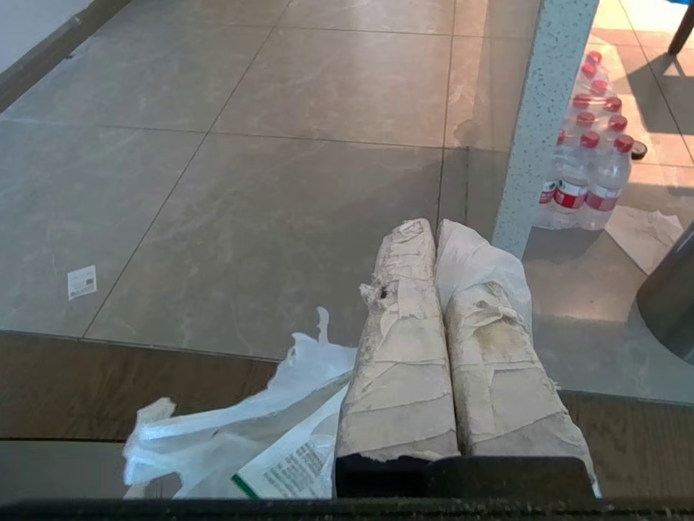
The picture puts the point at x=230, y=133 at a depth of 1274 mm.
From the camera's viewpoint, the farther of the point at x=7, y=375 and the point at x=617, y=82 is the point at x=617, y=82.
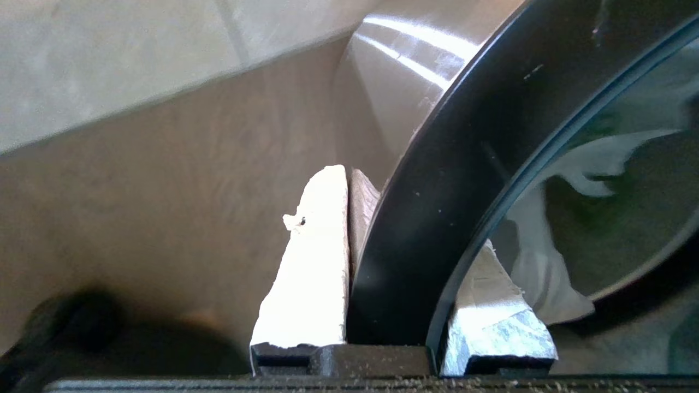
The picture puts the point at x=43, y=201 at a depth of 548 mm.
